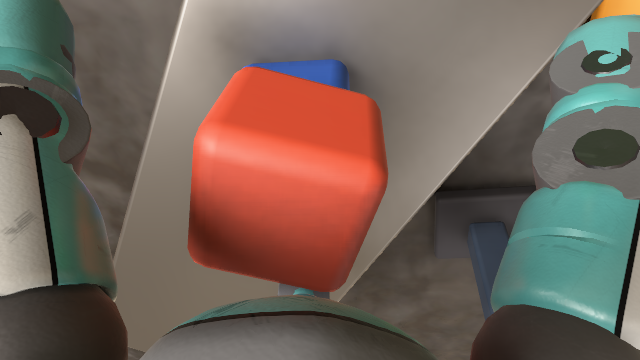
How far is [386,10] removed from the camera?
137 millimetres

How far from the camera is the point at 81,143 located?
71 millimetres

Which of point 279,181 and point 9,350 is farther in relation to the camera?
point 279,181

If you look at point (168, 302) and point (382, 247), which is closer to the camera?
point (382, 247)

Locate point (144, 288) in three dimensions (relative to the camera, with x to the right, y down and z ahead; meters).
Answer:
(-0.107, 0.066, 0.239)

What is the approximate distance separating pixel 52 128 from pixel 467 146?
14.7 cm

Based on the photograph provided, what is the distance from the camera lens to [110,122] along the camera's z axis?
0.324 metres

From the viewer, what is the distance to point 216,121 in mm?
79

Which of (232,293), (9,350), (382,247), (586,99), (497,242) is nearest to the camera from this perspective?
(9,350)

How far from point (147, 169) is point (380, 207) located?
0.368 ft

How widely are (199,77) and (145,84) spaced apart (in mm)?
166

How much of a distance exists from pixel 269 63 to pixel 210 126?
7.4cm

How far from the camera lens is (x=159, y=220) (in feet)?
0.672

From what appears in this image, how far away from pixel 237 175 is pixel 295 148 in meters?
0.013

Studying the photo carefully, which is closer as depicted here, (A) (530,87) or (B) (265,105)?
(B) (265,105)

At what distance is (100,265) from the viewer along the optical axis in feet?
0.205

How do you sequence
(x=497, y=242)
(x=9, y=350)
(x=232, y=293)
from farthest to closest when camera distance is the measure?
(x=497, y=242)
(x=232, y=293)
(x=9, y=350)

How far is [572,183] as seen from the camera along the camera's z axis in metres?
0.067

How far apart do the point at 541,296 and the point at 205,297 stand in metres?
0.216

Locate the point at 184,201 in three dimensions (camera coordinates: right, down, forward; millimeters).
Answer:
(-67, 11, 196)

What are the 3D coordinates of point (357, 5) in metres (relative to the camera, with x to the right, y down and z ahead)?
(0.013, -0.061, 0.137)

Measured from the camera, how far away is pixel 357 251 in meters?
0.093

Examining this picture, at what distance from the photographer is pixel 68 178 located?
66 mm
